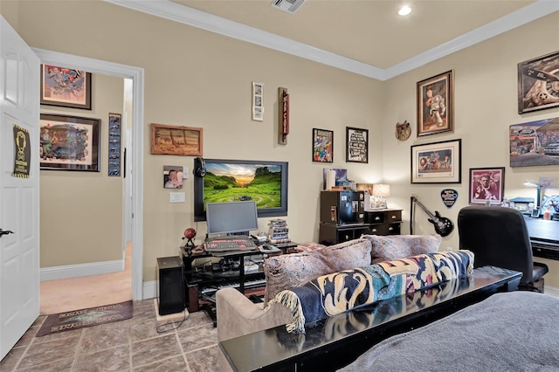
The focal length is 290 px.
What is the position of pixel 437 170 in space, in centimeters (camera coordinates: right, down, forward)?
(236, -23, 433)

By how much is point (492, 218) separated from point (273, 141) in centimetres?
260

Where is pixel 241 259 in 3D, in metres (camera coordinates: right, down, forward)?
(-0.37, 0.71, 2.80)

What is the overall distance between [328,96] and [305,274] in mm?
3683

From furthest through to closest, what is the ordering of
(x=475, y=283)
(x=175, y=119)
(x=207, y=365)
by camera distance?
1. (x=175, y=119)
2. (x=207, y=365)
3. (x=475, y=283)

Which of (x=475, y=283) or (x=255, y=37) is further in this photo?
(x=255, y=37)

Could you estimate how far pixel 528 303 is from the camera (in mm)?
1303

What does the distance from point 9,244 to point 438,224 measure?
190 inches

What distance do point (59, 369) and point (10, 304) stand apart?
0.68 meters

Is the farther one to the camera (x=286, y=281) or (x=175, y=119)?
(x=175, y=119)

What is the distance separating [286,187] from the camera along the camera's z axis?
4066 millimetres

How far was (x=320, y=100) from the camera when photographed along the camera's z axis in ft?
14.5

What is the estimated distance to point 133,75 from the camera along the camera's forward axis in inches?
123

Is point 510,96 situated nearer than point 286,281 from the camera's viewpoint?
No

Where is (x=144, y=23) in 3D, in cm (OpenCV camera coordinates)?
(-148, -179, 318)

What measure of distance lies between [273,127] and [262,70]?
0.78m

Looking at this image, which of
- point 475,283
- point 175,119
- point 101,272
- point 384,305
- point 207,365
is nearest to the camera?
point 384,305

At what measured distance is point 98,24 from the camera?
2.97m

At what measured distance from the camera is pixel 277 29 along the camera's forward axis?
3775 mm

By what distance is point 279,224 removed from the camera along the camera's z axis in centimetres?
364

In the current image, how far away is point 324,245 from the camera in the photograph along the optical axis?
412 cm

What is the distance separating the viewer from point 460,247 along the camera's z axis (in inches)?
115

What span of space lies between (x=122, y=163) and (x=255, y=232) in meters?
2.26
